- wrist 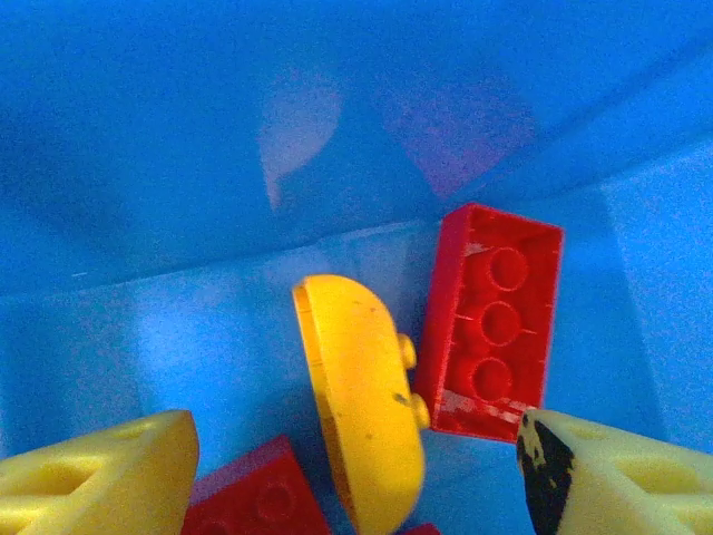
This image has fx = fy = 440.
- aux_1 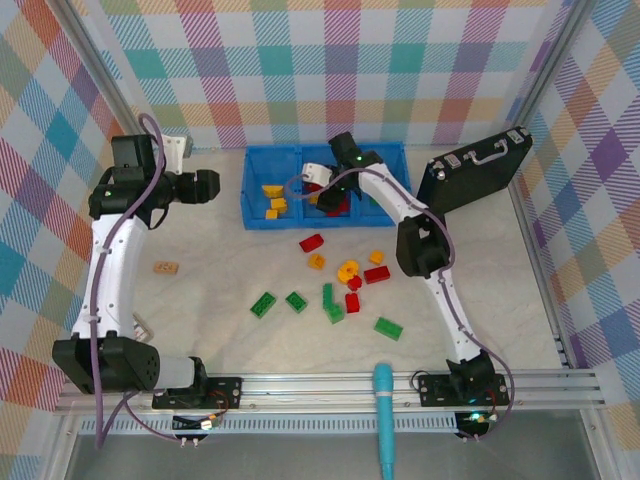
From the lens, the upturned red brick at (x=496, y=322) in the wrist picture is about 0.12 meters away.
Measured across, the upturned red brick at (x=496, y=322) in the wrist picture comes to 0.04 meters.
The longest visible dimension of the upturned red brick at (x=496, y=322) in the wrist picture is 0.06 meters.
